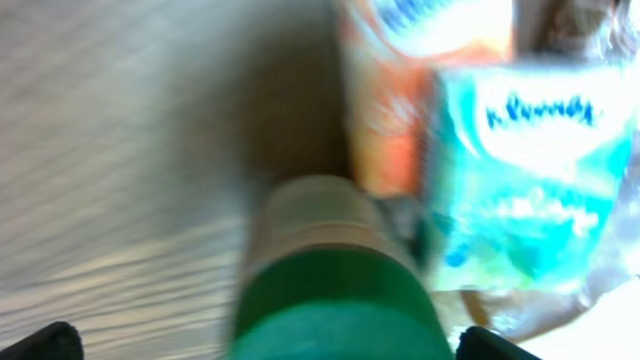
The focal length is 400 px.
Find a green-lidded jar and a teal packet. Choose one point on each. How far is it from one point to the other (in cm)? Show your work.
Green-lidded jar: at (342, 358), depth ≈ 9.9 cm
Teal packet: at (534, 125), depth ≈ 11.0 cm
Offset across the image ≈ 8.1 cm
Depth offset = 11.0 - 9.9 = 1.1 cm
Straight-line distance = √(offset across the image² + depth offset²) = √(8.1² + 1.1²) = 8.2 cm
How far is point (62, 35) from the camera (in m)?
0.150
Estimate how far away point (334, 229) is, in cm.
12.0
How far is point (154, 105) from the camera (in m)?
0.160
